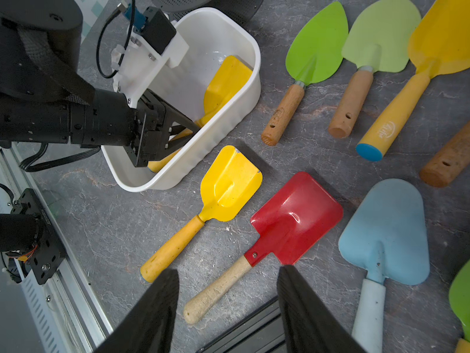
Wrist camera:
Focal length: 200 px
To be in line with the red flat-bladed shovel seen at 295,216, the fingertips should slide 3.1 inches to the right.
In the pointing direction, the distance still to close between the jaws and the red flat-bladed shovel seen at 295,216 is 5.0 inches.
